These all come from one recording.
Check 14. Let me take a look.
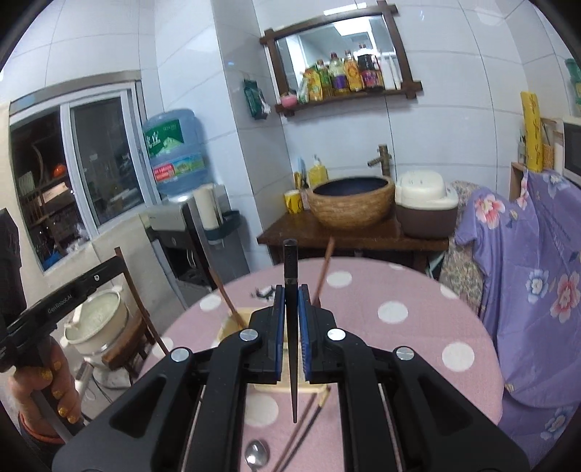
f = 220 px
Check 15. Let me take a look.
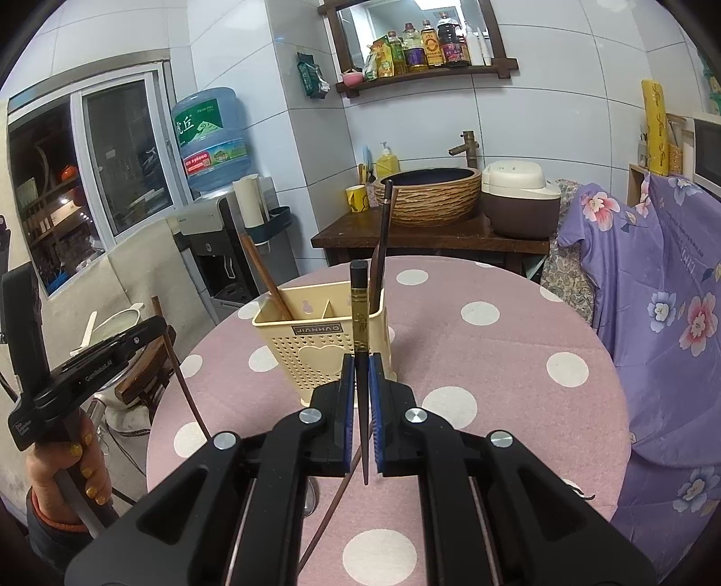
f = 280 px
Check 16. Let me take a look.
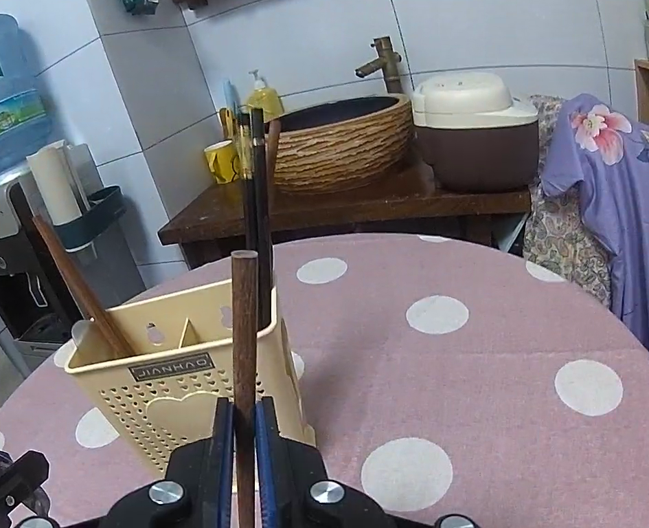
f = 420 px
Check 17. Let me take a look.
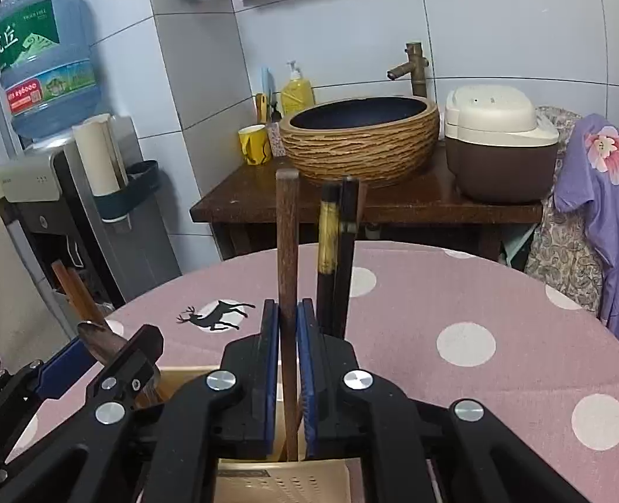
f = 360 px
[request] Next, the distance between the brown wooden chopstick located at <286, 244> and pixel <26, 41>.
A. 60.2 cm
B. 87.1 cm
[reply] B. 87.1 cm
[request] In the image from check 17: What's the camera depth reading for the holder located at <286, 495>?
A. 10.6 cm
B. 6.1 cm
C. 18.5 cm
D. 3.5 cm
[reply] C. 18.5 cm
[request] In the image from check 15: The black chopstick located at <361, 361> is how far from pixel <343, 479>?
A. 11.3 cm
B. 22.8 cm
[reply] B. 22.8 cm
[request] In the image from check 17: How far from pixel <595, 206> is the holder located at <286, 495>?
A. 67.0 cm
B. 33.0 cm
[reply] A. 67.0 cm
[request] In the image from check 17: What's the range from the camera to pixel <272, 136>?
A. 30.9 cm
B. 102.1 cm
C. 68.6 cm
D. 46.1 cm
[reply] B. 102.1 cm
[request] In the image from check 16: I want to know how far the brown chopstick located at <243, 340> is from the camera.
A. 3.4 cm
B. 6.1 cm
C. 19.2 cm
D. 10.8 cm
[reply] D. 10.8 cm
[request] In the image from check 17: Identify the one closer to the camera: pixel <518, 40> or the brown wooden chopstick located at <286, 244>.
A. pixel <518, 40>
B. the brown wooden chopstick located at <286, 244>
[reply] B. the brown wooden chopstick located at <286, 244>
